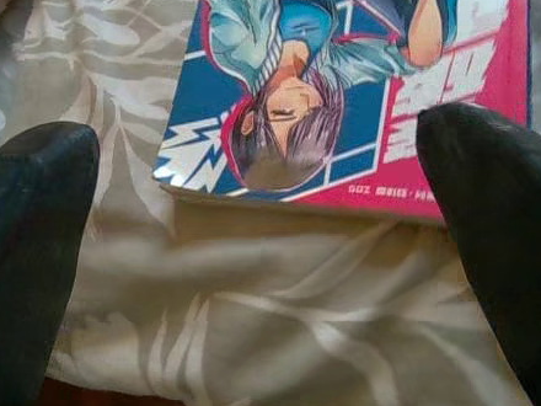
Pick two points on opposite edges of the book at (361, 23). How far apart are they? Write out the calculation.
True span: about 14.9 cm
Opposite edges: (196, 8), (528, 40)
Span in pixels = sqrt((528 - 196)^2 + (40 - 8)^2) = 334 px
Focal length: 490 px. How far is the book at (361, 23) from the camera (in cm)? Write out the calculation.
Distance from the camera = focal length * true span / span in pixels = 490 * 14.9 / 334 = 21.9 cm
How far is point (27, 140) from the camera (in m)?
0.08
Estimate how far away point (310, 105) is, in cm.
21.2
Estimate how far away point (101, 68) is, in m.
0.27
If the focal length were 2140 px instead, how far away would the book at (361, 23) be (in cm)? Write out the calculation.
Distance from the camera = focal length * true span / span in pixels = 2140 * 14.9 / 334 = 95.5 cm
